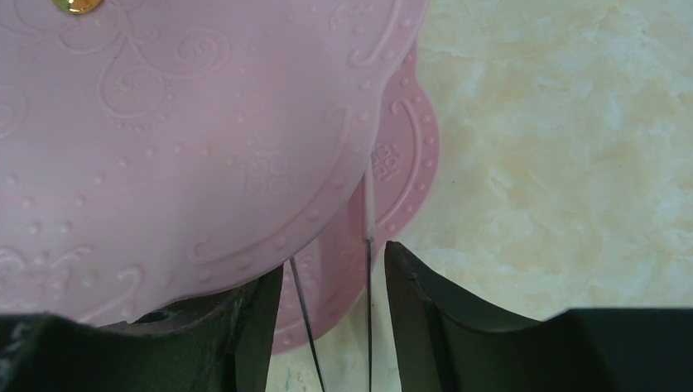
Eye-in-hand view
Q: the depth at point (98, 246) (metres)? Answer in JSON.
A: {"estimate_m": 0.08}
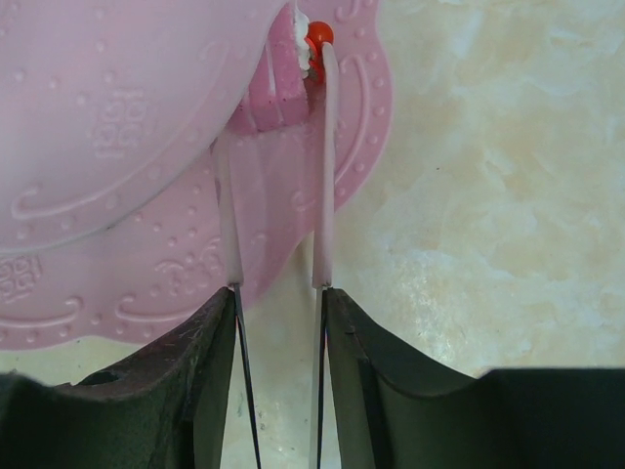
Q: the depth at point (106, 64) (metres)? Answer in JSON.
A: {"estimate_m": 0.08}
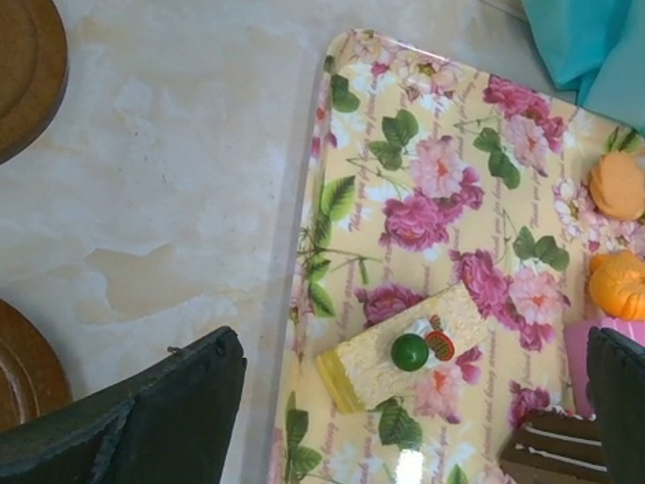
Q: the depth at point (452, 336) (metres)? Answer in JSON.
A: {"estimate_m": 0.23}
